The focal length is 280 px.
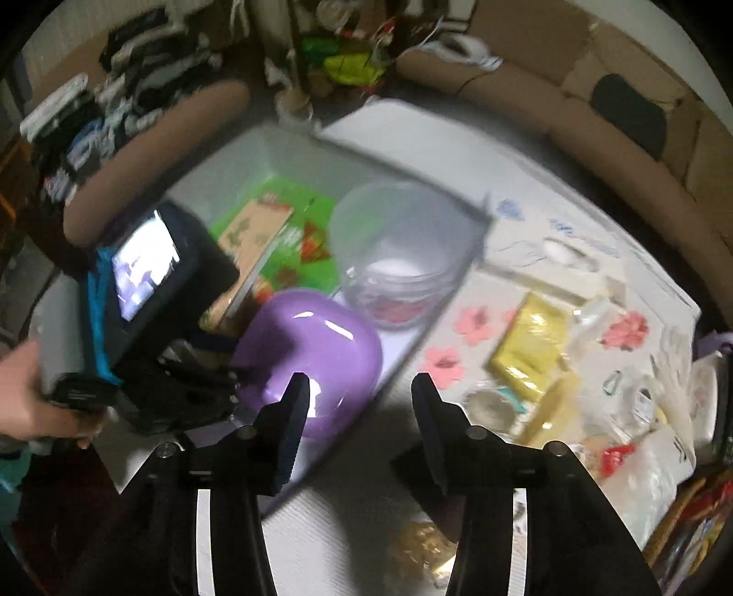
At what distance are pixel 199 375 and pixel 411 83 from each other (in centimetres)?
111.7

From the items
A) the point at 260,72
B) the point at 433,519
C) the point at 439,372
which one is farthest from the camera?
the point at 260,72

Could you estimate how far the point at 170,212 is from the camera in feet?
0.415

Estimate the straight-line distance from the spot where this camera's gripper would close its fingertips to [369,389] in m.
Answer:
0.121

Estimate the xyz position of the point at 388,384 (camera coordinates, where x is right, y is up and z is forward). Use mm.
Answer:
(27, -75, 260)

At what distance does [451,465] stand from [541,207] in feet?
1.408

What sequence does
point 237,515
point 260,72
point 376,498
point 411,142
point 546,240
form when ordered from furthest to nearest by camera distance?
1. point 260,72
2. point 411,142
3. point 546,240
4. point 376,498
5. point 237,515

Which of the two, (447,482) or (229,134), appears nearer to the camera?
(447,482)

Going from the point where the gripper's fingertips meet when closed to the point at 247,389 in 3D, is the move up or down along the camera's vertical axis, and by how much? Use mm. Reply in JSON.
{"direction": "down", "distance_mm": 42}

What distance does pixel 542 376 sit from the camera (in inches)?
8.41

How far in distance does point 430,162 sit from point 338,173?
0.193 metres

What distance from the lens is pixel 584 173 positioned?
2.000 feet

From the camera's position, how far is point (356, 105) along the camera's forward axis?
3.678ft

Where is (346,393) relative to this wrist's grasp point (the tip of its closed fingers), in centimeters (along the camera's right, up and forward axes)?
(-1.3, -4.4, 12.2)

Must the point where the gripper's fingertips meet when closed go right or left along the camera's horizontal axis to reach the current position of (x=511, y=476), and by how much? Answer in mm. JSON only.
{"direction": "right", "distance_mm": 40}

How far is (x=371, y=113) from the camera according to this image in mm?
473

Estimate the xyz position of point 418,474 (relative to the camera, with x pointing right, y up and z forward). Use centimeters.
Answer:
(4.6, -13.4, 19.2)

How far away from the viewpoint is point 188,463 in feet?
0.218

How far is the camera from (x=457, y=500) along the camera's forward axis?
175 mm

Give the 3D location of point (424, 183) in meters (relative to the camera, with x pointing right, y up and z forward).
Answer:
(0.057, 0.106, 0.226)

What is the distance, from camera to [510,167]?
39.4 cm

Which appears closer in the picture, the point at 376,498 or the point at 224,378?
the point at 224,378

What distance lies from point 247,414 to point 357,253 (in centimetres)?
18.9

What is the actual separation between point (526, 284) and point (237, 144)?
0.408 metres

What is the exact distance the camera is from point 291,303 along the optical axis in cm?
27.6

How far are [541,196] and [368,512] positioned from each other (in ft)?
1.612

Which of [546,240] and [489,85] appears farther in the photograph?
[489,85]
